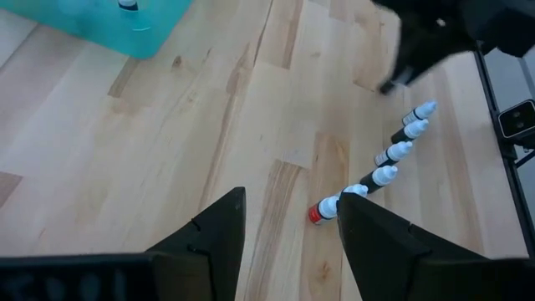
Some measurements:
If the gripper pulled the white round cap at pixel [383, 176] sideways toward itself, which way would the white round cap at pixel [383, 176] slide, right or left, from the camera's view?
left
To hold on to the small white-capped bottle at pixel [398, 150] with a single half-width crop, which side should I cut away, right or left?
left
